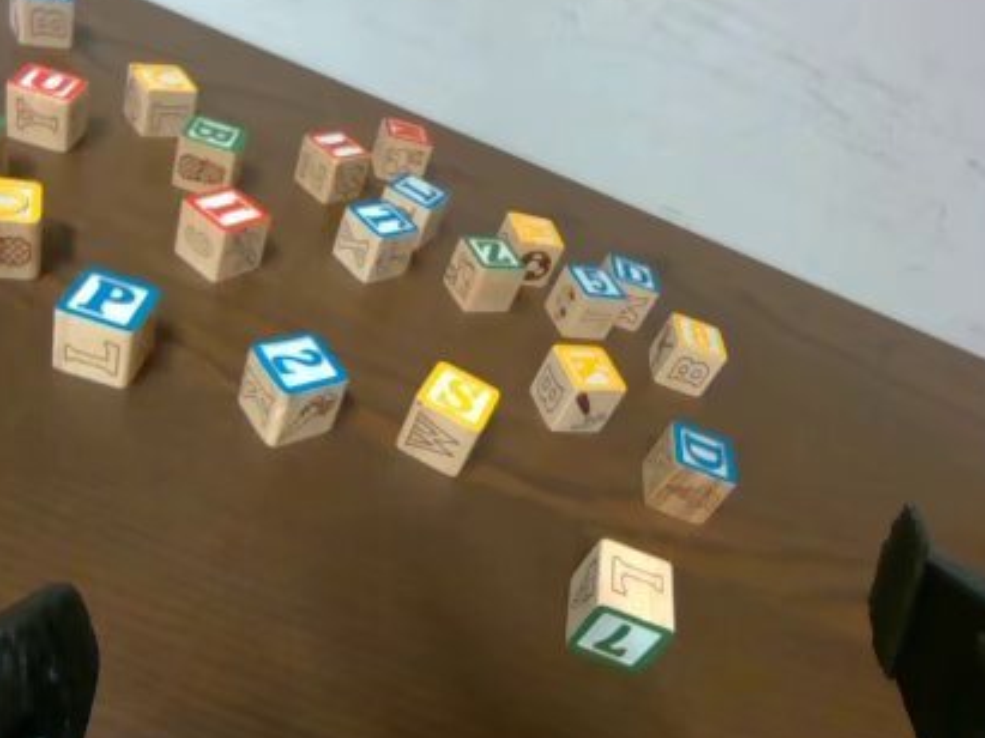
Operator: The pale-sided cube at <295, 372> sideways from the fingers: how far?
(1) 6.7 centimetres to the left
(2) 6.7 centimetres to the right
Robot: (1) 6.7 centimetres to the left
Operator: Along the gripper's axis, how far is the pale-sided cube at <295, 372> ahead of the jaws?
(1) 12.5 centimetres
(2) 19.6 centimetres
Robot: (2) 19.6 centimetres
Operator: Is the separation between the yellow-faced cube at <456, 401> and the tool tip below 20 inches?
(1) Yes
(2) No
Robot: (1) Yes
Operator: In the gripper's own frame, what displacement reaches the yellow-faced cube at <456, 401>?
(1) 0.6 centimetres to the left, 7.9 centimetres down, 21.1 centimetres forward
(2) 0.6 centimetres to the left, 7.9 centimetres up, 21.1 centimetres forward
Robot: (1) 0.6 centimetres to the left, 7.9 centimetres down, 21.1 centimetres forward
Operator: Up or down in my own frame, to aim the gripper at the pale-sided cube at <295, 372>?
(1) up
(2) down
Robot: (2) down
